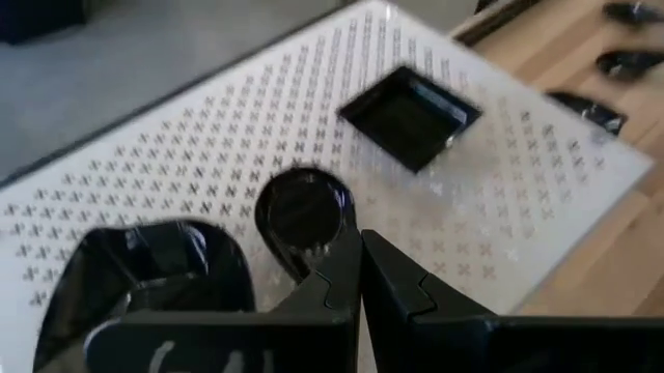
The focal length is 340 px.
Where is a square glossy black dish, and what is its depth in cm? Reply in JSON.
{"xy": [412, 112], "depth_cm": 20.5}
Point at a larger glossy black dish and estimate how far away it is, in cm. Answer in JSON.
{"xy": [145, 275], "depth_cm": 15.6}
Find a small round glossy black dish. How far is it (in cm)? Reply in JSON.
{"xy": [301, 210], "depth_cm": 17.0}
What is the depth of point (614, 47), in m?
0.46
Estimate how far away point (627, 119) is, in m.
0.36
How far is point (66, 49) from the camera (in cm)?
192.6
